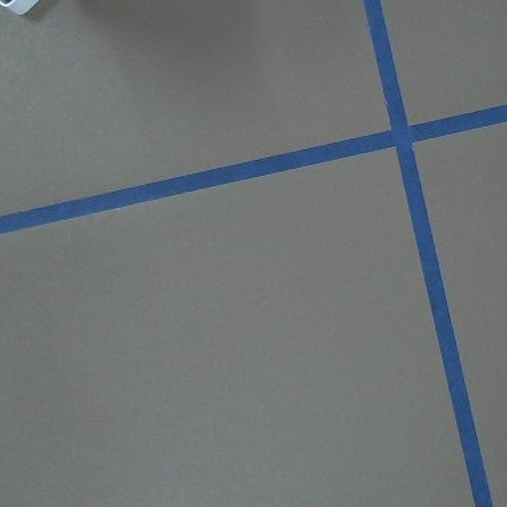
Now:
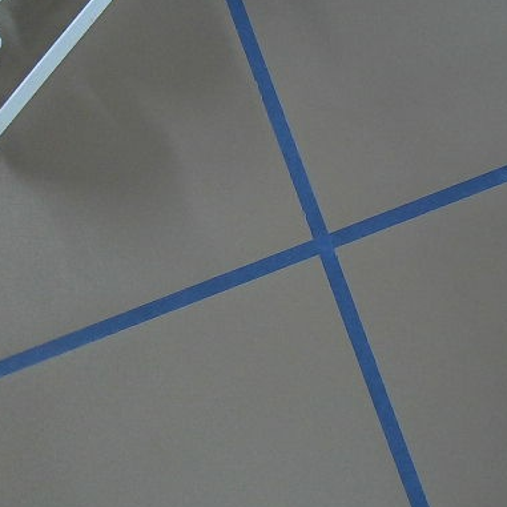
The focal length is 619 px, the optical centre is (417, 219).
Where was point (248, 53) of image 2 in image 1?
out of view
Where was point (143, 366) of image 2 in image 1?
[198, 233]
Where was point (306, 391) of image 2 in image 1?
[364, 284]
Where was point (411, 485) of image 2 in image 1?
[457, 392]
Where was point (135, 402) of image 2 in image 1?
[186, 269]
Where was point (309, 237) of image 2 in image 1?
[387, 127]
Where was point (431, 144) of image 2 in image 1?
out of view
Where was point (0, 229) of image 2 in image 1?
[63, 69]
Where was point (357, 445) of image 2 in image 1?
[408, 345]
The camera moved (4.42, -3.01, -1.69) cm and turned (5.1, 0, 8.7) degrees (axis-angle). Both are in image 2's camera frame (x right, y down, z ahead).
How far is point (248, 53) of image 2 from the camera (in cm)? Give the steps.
Same point in image 1: out of view, so can't triangulate
Depth ≈ 39.8 cm
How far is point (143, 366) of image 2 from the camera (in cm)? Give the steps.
Same point in image 1: (198, 233)
Lens distortion: small
Without the rotation = (198, 233) rotated by (-5.1, 0, -8.7) degrees = (205, 322)
Disparity in x = 205 - 143 = 62 px
Pixels from centre = 205 - 417 = -212 px
Depth = (focal length × move right - pixels from centre × move ahead) / disparity = (619 × 4.42 - (-212) × (-1.69)) / 62 = (2735.98 - 358.28) / 62 = 2377.7 / 62 = 38.3 cm
